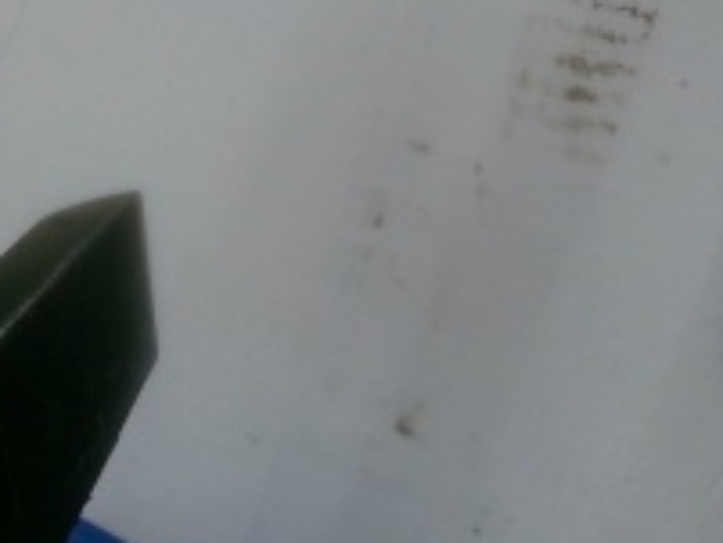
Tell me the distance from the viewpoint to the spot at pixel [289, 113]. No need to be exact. 12 inches
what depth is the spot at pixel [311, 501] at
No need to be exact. 11 inches
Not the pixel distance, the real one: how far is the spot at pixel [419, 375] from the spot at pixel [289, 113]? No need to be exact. 4 inches
